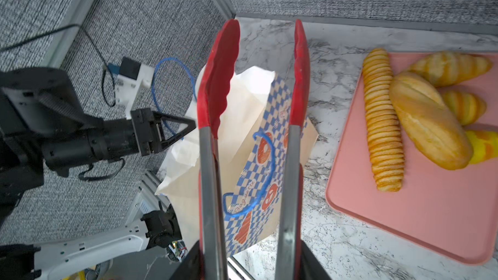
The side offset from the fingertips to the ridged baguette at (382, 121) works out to 29.3 cm to the right.
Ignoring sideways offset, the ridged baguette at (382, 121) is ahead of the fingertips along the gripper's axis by 31.7 cm.
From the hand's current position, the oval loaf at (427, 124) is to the right.
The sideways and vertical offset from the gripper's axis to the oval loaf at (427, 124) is 32.1 cm to the right and 2.8 cm down.
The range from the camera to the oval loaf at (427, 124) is 32.9 cm.
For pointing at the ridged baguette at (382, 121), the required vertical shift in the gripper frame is down.
